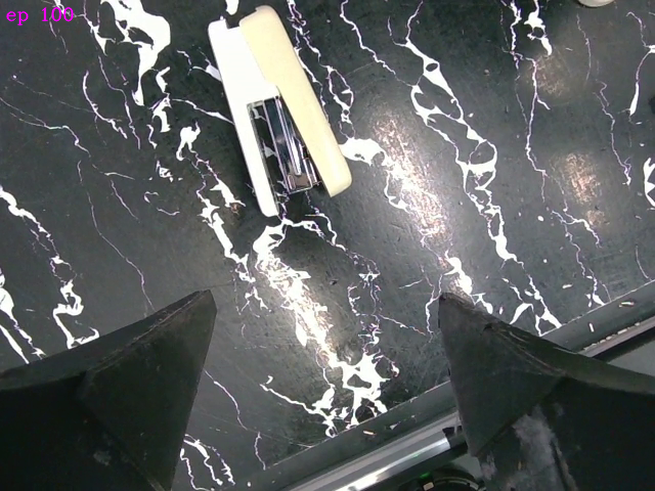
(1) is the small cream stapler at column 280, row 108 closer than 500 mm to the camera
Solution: yes
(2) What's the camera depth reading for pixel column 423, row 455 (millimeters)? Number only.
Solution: 299
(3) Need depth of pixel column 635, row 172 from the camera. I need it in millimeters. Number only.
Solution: 260
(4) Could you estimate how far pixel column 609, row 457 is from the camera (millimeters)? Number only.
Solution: 61
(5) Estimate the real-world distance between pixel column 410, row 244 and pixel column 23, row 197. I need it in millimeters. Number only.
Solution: 241
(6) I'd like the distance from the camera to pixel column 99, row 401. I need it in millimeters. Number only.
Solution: 75
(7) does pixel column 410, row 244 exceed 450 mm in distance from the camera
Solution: no
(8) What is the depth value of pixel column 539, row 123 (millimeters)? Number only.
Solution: 249
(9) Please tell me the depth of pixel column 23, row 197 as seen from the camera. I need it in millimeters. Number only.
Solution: 238
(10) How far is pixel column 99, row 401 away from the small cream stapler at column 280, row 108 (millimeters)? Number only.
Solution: 176
